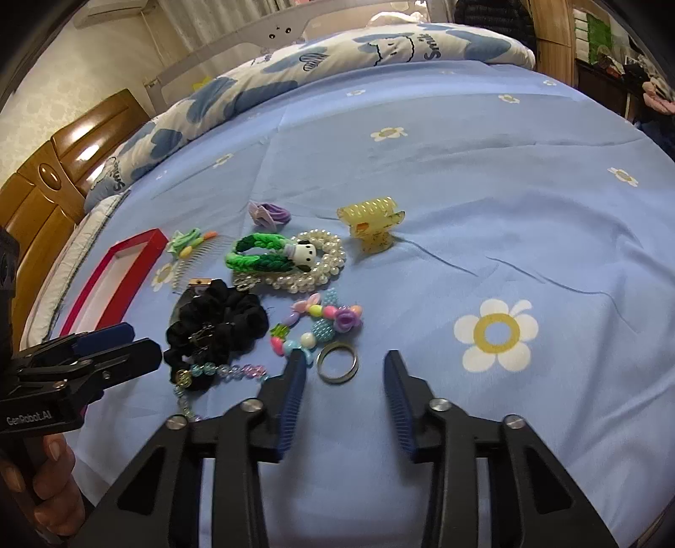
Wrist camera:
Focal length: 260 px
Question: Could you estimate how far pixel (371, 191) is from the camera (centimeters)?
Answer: 23.4 centimeters

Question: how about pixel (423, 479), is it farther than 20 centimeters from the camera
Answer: no

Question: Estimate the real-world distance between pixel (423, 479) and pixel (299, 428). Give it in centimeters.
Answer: 6.8 centimeters

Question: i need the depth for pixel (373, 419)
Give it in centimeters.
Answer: 11.4 centimeters

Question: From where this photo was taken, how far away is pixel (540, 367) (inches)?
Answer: 3.8 inches

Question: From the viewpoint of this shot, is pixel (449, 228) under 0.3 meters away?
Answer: yes

